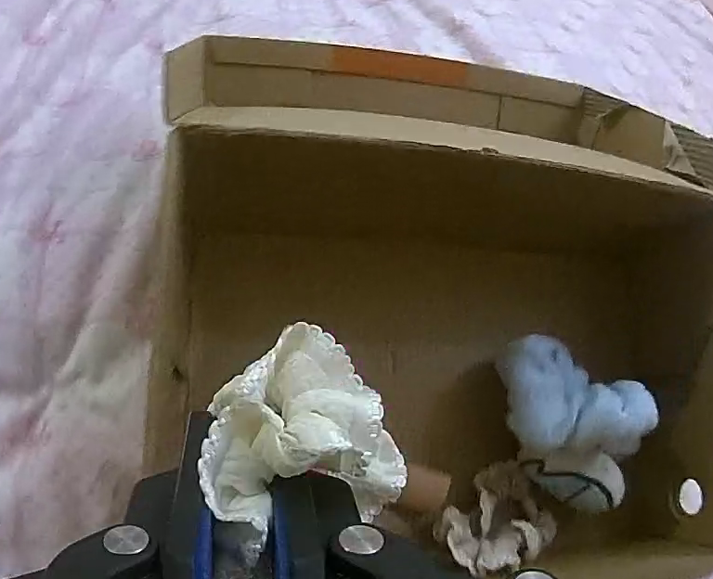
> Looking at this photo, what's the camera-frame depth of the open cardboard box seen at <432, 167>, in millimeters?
233 mm
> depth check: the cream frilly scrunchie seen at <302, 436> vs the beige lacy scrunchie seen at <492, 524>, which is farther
The beige lacy scrunchie
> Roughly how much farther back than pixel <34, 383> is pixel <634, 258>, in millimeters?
66 mm
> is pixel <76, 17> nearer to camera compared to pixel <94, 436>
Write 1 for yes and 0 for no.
0
